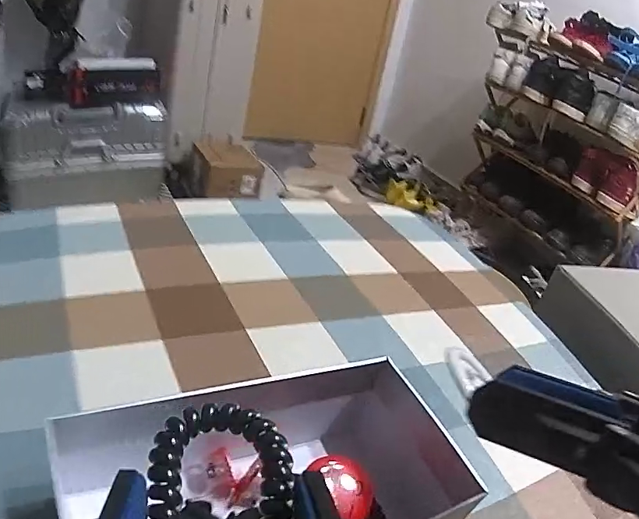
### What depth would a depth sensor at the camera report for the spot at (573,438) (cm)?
Roughly 11.2 centimetres.

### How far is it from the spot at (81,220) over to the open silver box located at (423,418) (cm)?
About 37.3 centimetres.

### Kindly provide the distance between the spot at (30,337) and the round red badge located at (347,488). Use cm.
Approximately 23.3 centimetres.

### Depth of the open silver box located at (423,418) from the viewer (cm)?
I'd estimate 23.7 centimetres.

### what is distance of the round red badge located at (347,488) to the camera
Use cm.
Around 22.5 centimetres.

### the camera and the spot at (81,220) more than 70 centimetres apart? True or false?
False

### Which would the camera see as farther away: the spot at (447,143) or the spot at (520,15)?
Farther: the spot at (447,143)

